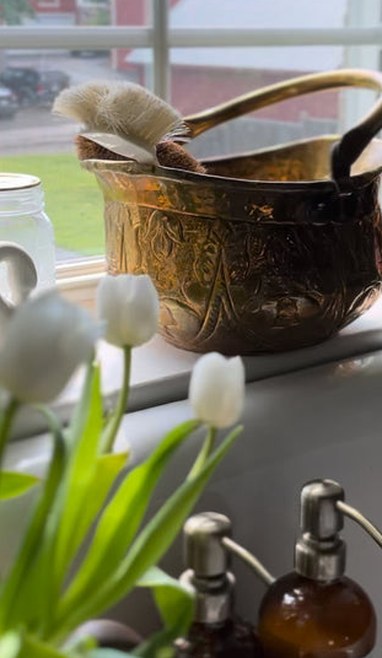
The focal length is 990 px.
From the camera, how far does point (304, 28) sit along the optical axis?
1046 millimetres

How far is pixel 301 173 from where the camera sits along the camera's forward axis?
91cm

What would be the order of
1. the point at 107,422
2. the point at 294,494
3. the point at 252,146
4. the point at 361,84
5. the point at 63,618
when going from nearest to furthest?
the point at 63,618, the point at 107,422, the point at 294,494, the point at 361,84, the point at 252,146

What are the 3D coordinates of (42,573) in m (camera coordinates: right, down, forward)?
(-0.06, 0.10, 0.42)

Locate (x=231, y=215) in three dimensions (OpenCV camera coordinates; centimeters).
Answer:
(3, -8, 70)

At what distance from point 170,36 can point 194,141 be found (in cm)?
11

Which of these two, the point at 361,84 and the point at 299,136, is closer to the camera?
the point at 361,84

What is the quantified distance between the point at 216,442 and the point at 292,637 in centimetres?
13

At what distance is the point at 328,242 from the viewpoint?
2.38 feet

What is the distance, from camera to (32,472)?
60 cm

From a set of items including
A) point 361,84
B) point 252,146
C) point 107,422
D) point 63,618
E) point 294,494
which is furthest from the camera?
point 252,146

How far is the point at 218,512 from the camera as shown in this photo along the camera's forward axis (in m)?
0.66

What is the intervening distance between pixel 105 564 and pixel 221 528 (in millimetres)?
95

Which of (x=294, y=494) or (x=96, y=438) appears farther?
(x=294, y=494)

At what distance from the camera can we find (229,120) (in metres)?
0.90

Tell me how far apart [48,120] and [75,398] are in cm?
33

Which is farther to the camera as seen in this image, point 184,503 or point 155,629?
point 155,629

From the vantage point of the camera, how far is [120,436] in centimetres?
64

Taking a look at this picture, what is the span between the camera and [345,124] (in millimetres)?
1134

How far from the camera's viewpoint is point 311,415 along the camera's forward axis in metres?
0.71

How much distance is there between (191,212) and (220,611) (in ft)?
0.95

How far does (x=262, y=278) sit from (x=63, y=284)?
0.26m

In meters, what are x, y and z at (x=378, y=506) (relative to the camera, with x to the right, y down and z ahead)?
(0.14, 0.13, 0.76)
